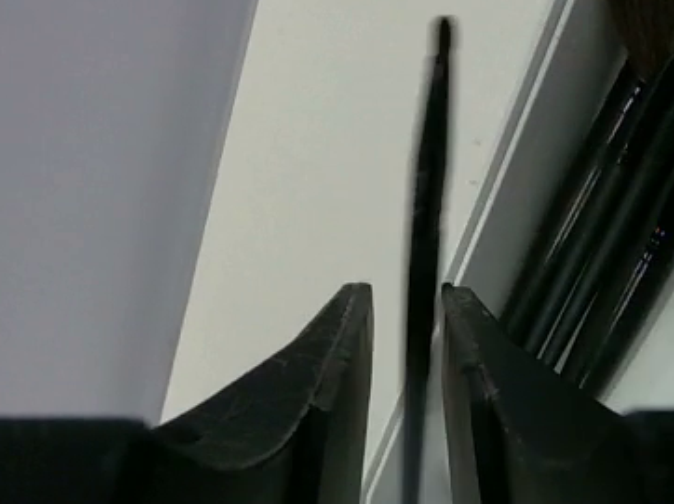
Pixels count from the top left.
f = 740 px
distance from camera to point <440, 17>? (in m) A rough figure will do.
0.23m
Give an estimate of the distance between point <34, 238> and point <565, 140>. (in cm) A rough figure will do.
28cm
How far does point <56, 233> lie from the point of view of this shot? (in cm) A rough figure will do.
38cm
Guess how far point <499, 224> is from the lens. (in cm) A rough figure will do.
19cm
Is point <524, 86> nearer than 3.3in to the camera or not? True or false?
false
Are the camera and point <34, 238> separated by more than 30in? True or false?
false
